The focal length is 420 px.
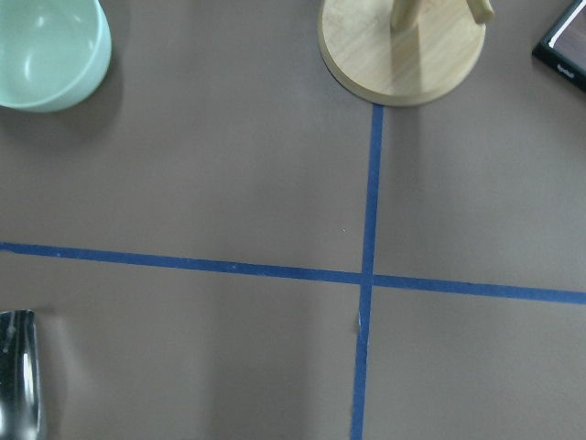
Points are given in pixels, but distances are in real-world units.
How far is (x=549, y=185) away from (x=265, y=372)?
11.57 inches

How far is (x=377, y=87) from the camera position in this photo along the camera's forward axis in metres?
0.376

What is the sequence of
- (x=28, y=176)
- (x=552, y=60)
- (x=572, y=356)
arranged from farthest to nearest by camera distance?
(x=28, y=176)
(x=552, y=60)
(x=572, y=356)

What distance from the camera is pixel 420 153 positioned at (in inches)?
14.87

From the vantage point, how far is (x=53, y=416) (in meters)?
0.382

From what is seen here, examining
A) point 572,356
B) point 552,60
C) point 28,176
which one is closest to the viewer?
point 572,356

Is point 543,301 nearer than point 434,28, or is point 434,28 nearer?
point 543,301

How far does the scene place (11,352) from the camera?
0.383 m

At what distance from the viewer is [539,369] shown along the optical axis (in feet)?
1.142

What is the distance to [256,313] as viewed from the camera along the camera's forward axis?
0.375 m

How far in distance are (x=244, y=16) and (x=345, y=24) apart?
10.0cm

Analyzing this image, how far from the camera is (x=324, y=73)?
1.295 ft

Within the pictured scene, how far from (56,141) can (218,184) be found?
0.169m

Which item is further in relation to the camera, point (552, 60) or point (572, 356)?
point (552, 60)

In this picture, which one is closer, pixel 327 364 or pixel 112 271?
pixel 327 364

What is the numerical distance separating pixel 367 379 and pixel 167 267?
0.203m

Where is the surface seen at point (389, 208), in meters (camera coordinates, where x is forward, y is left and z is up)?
(0.375, -0.084, 0.009)

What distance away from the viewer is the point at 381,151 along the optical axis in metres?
0.381

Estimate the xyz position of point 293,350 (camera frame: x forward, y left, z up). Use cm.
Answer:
(36.8, 0.1, -11.5)

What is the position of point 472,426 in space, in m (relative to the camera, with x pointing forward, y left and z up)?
(0.348, -0.147, -0.171)

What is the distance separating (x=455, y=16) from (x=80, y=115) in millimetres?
363

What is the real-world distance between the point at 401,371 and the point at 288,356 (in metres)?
0.096

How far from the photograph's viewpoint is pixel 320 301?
0.371 metres
